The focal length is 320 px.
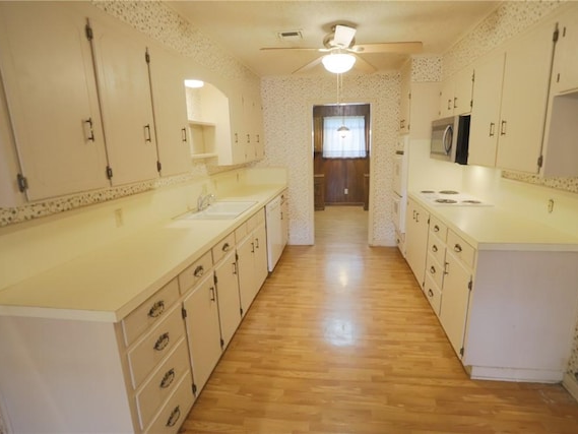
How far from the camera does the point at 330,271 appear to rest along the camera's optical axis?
3918mm

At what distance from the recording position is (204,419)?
1869 millimetres

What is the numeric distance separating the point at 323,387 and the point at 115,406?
48.4 inches

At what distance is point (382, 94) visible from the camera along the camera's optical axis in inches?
174

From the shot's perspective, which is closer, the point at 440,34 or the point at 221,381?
the point at 221,381

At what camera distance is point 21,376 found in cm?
138

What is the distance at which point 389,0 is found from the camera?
227cm

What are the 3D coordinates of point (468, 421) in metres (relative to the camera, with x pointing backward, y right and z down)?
(-1.77, 1.02, 1.15)

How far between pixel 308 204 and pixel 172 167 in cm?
294

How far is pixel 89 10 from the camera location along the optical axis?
155cm

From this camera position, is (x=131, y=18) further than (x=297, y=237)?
No

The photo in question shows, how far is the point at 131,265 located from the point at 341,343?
1663 mm

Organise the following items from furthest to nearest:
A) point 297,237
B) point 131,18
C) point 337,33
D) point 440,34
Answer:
point 297,237 > point 440,34 > point 337,33 > point 131,18

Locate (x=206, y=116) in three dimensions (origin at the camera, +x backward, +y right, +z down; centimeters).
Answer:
(-329, -83, -102)

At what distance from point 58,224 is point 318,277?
2.66m

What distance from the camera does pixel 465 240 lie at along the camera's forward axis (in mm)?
2082

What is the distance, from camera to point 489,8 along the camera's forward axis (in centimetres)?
247

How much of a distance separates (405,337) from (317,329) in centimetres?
72

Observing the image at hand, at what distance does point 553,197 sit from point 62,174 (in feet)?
9.28

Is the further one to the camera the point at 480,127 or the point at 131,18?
the point at 480,127

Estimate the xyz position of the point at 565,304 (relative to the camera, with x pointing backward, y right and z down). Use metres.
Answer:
(-1.89, 1.68, 0.53)

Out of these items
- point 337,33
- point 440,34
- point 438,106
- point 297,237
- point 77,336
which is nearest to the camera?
point 77,336

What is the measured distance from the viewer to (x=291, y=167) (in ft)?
15.8
